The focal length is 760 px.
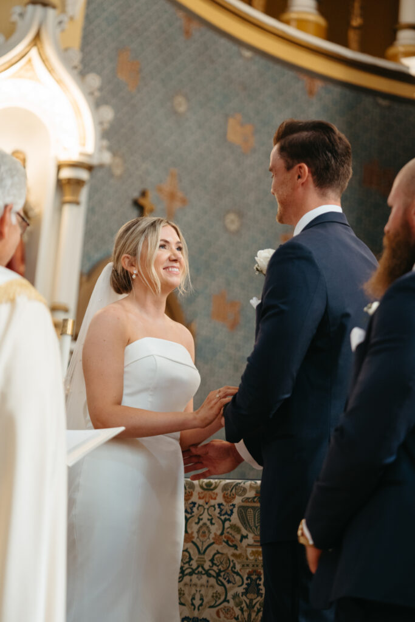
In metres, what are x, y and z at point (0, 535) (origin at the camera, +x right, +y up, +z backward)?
(-0.58, -0.64, -2.16)

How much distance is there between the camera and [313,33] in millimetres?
9344

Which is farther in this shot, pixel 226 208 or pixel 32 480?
pixel 226 208

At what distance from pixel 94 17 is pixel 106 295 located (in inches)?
177

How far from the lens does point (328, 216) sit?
2760mm

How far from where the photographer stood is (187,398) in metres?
3.32

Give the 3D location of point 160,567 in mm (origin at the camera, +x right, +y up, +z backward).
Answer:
(-185, -1015, -3023)

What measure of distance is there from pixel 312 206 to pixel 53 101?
457 centimetres

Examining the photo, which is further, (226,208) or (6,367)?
(226,208)

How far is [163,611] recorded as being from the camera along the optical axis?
2967mm

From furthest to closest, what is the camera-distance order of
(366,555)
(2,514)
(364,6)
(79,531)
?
(364,6), (79,531), (2,514), (366,555)

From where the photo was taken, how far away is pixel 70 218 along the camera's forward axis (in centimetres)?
668

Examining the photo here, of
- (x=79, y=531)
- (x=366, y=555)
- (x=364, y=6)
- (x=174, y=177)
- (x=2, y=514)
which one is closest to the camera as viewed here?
(x=366, y=555)

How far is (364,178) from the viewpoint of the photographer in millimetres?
9188

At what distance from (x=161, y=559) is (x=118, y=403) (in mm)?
643

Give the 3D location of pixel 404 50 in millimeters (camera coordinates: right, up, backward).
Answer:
(2479, 3268, -9594)

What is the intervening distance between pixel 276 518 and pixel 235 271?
593cm

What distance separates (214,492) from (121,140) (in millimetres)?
4705

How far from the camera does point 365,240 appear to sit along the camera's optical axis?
899 centimetres

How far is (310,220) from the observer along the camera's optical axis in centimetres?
277

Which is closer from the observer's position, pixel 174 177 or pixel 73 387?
pixel 73 387

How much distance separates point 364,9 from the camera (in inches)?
394

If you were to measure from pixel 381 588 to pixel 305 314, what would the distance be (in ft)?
3.23
